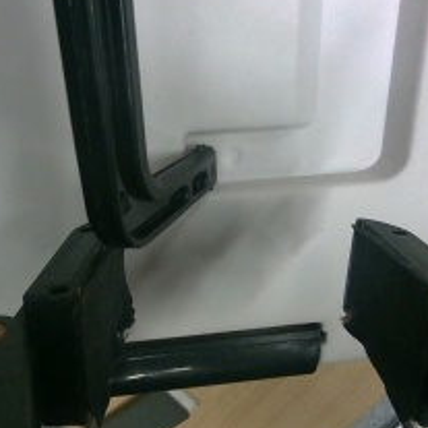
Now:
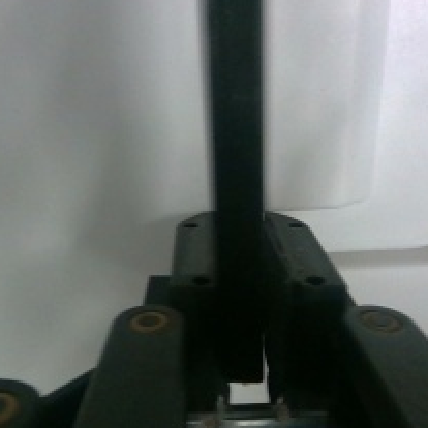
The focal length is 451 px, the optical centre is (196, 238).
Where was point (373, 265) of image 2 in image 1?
[319, 187]
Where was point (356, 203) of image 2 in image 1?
[303, 126]
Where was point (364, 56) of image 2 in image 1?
out of view
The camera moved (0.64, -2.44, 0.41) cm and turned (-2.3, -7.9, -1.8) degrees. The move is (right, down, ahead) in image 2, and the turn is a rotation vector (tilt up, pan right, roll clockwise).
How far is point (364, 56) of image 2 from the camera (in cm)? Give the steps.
Match in image 1: out of view, so can't triangulate
Estimated depth ~ 7.8 cm
